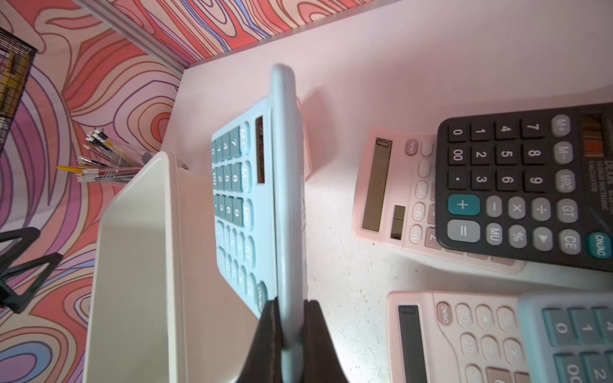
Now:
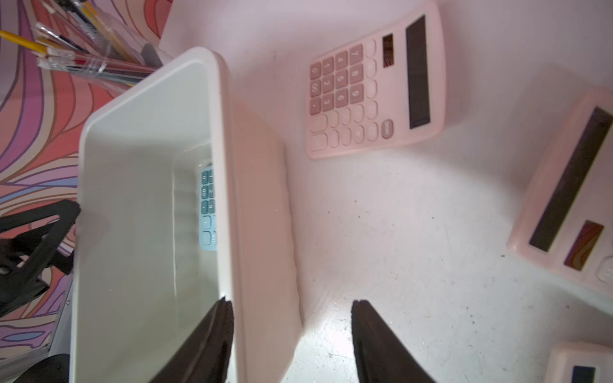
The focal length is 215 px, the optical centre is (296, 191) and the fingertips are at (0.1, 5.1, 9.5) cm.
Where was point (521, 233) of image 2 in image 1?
[355, 221]
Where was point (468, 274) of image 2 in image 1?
[357, 264]
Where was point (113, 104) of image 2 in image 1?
[115, 198]
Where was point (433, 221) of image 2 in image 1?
[330, 230]
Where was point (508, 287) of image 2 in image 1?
[381, 266]
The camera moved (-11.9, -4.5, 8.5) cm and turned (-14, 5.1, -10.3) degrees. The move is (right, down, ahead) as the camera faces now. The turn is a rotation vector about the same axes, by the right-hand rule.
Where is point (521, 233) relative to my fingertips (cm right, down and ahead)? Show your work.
In image 1: (355, 221)
Lens distortion: small
With the camera's turn undone = (355, 221) rotated by (14, -5.1, 10.3) degrees = (333, 176)
Disparity in x = 333 − 521 = -188 px
Pixels from centre = 333 − 296 = 37 px
Depth = (focal length × move right − pixels from centre × move ahead) ÷ disparity = (215 × (-11.9) − 37 × 8.5) ÷ (-188) = (-2558.5 − 314.5) ÷ (-188) = -2873 ÷ (-188) = 15.3 cm
Right of the camera ≈ 16.1 cm
Down from the camera ≈ 2.8 cm
From the fingertips = (right, down, depth) − fingertips = (16.1, 2.8, 15.3) − (0.1, 5.1, 9.5) = (16.0, -2.3, 5.8) cm
Is that point where the fingertips would close? no
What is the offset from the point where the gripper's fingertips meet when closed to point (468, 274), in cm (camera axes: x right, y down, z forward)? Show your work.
In image 1: (357, 264)
Lens distortion: small
With the camera's turn undone = (357, 264) rotated by (14, -5.1, 10.3) degrees = (326, 216)
Disparity in x = 326 − 468 = -142 px
Pixels from centre = 326 − 296 = 30 px
Depth = (focal length × move right − pixels from centre × move ahead) ÷ disparity = (215 × (-11.9) − 30 × 8.5) ÷ (-142) = (-2558.5 − 255) ÷ (-142) = -2813.5 ÷ (-142) = 19.8 cm
Right of the camera ≈ 16.0 cm
Down from the camera ≈ 7.2 cm
From the fingertips = (right, down, depth) − fingertips = (16.0, 7.2, 19.8) − (0.1, 5.1, 9.5) = (15.9, 2.1, 10.3) cm
Is that point where the fingertips would close? no
